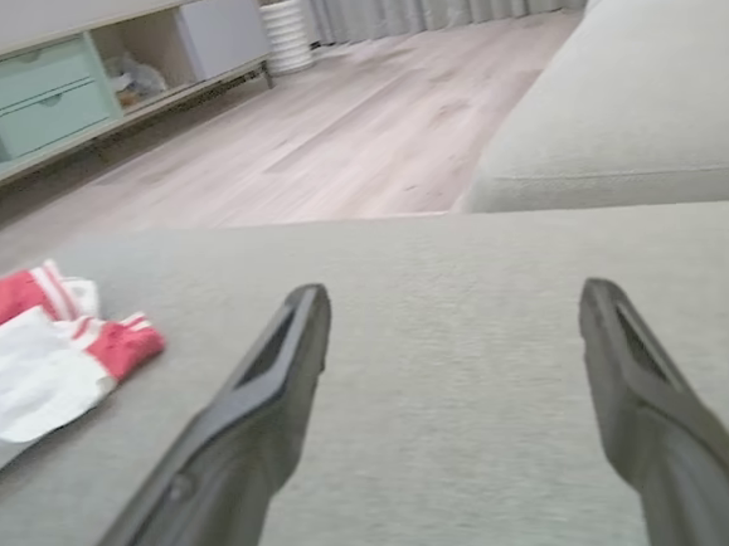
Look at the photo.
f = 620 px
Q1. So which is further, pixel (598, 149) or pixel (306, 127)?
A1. Pixel (306, 127)

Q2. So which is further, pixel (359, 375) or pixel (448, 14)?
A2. Pixel (448, 14)

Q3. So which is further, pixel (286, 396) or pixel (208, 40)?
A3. Pixel (208, 40)

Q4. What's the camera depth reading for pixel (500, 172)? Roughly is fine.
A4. 60 centimeters

